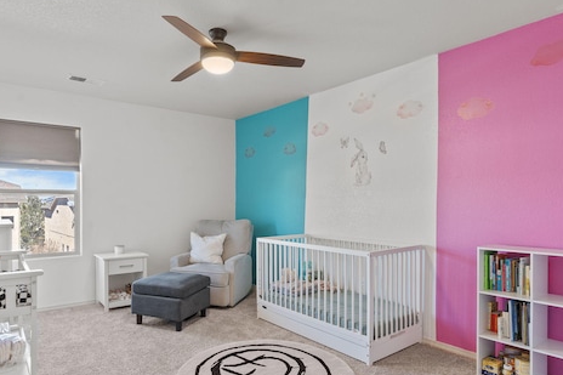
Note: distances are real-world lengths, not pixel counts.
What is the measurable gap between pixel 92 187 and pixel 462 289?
3803 millimetres

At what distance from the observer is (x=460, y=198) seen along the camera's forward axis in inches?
118

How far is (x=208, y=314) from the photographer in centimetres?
380

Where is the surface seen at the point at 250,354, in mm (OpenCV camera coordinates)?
(-240, 1274, 2834)

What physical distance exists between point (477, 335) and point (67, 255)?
3942 millimetres

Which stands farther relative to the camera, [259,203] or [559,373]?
[259,203]

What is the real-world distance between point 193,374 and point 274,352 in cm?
67

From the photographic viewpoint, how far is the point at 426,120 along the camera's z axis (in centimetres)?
325

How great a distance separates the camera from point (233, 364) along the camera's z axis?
2.66 m

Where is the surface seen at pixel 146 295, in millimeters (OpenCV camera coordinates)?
(-1258, 1002, 3416)

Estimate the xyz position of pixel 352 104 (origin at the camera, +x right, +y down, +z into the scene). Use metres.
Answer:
(0.69, -0.81, 3.86)

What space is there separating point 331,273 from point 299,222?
46.8 inches

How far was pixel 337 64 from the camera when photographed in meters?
3.37

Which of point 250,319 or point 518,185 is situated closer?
point 518,185

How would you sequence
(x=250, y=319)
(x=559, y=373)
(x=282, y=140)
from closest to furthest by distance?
(x=559, y=373) < (x=250, y=319) < (x=282, y=140)

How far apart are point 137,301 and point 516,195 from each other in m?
3.19

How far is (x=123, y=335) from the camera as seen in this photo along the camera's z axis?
318 cm

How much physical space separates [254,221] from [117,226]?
5.65ft

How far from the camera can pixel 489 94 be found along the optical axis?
288 centimetres

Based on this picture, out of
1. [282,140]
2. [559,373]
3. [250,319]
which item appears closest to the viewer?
[559,373]

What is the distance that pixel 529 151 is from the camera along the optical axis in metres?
2.67

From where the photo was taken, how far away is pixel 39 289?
379cm

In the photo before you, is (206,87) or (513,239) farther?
(206,87)
